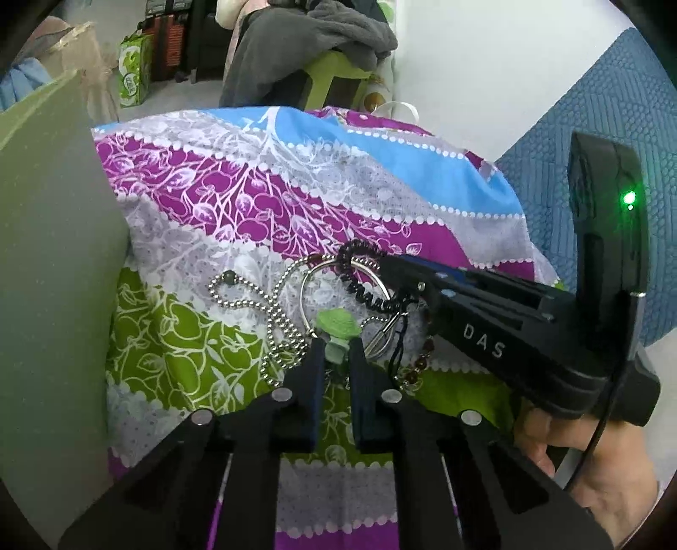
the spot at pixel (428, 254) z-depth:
18.9cm
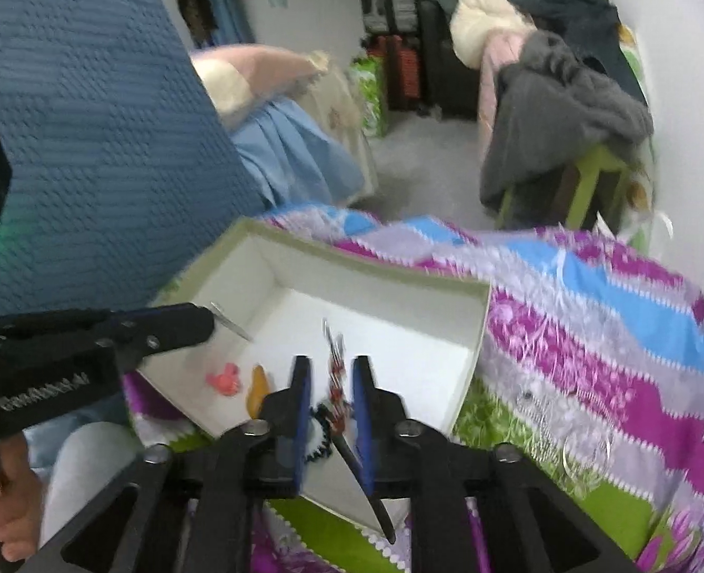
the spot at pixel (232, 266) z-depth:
30.6cm
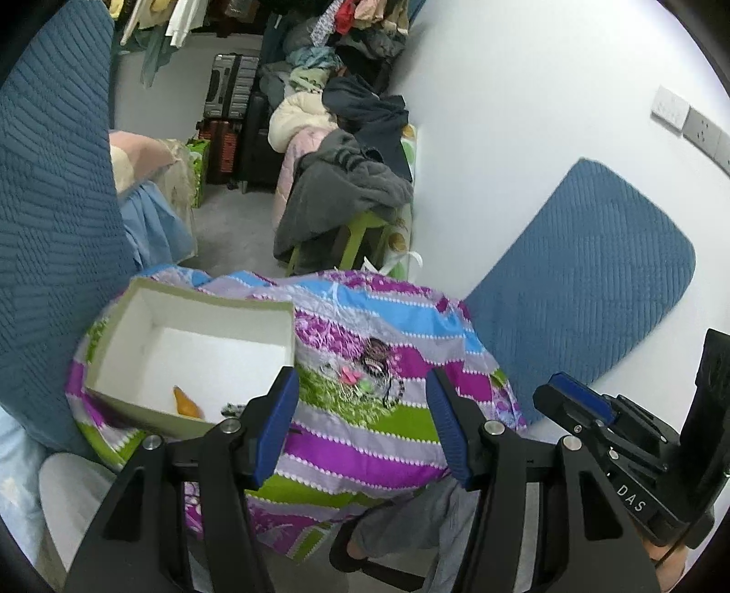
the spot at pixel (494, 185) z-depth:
63.3cm
